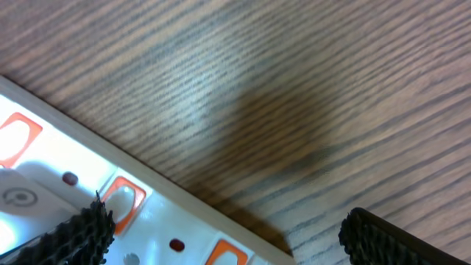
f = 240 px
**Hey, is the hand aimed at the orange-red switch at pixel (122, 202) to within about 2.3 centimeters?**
No

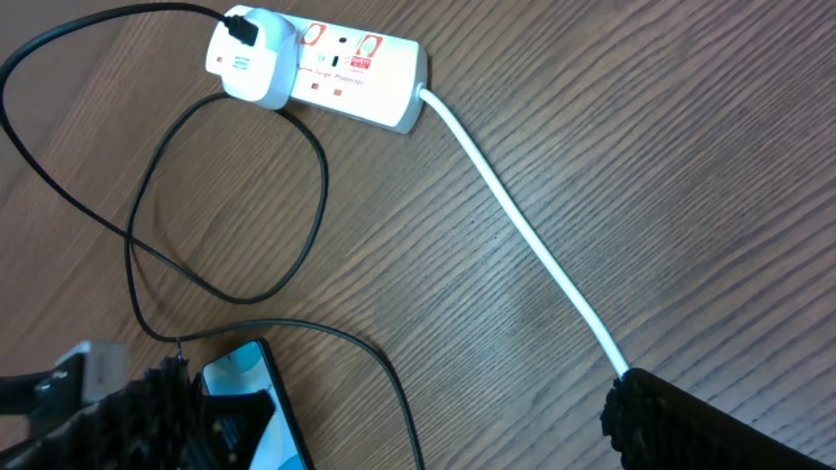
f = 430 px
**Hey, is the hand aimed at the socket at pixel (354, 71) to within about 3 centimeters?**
No

